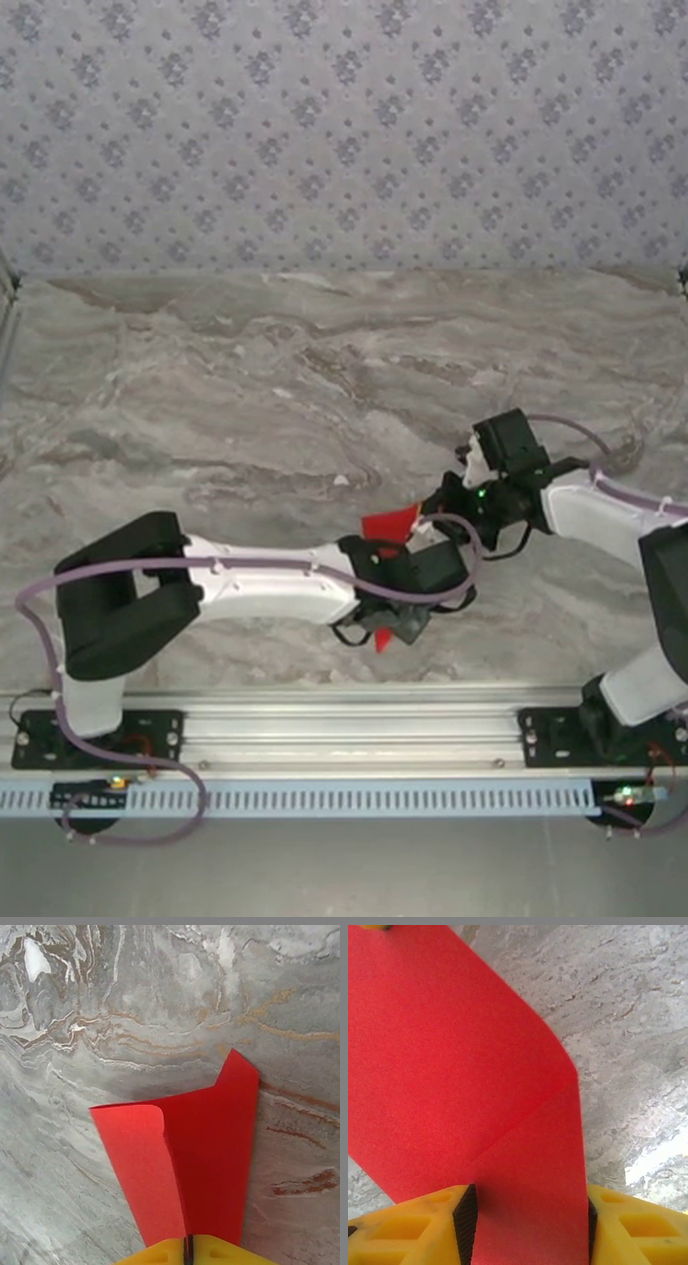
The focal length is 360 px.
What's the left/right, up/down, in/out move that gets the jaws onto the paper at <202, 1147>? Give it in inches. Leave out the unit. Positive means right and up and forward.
[+0.2, +0.7, +1.0]
